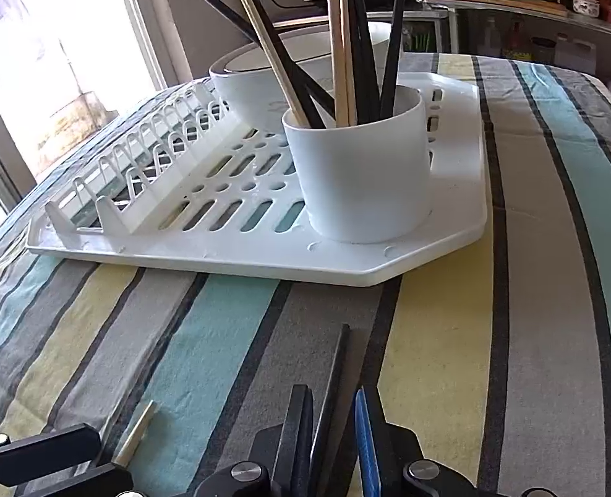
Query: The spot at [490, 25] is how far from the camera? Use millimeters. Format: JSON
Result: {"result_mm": 1077}
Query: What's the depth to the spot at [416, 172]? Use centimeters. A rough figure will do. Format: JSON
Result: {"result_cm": 17}
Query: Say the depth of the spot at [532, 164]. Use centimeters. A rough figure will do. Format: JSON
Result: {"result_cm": 23}
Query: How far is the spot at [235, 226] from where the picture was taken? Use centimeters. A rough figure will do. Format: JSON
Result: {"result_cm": 22}
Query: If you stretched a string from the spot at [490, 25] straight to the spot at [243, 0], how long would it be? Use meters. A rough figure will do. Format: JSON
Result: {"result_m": 1.32}
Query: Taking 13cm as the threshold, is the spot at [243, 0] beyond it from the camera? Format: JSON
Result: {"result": true}
